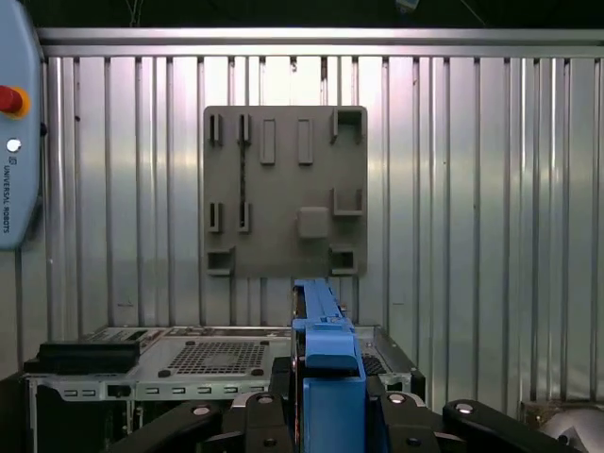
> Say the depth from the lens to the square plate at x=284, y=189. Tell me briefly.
476 millimeters or so.
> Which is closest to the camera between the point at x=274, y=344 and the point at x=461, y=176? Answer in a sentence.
It looks like the point at x=274, y=344 is nearer.
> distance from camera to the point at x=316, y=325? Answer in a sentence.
Its depth is about 153 millimeters.
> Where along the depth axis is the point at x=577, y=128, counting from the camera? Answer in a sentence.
That's 489 millimeters.
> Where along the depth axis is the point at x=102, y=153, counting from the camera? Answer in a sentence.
I'd estimate 481 millimeters.
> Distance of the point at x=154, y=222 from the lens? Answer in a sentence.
I'd say 487 millimeters.
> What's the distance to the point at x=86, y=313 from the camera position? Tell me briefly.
About 486 millimeters.
